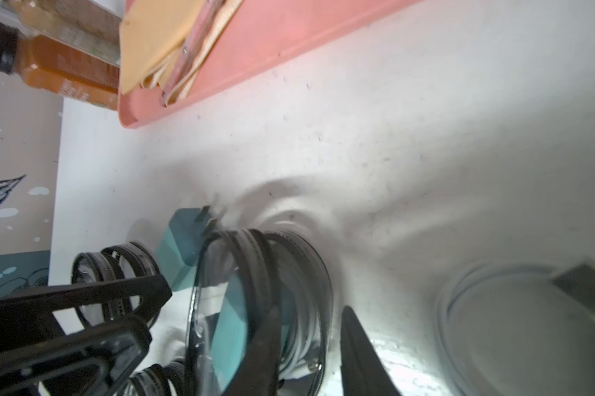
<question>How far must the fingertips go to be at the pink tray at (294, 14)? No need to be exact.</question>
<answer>roughly 17 centimeters</answer>
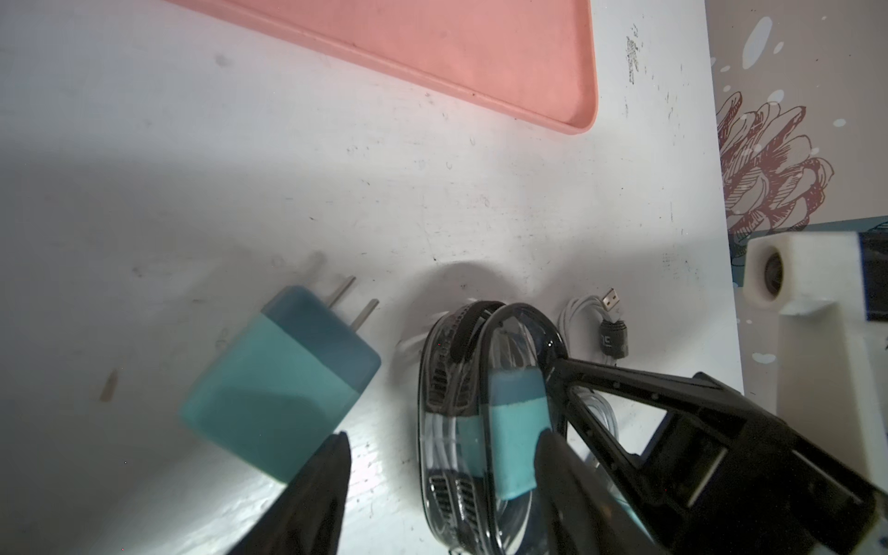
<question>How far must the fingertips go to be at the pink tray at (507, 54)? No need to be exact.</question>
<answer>roughly 21 centimeters</answer>
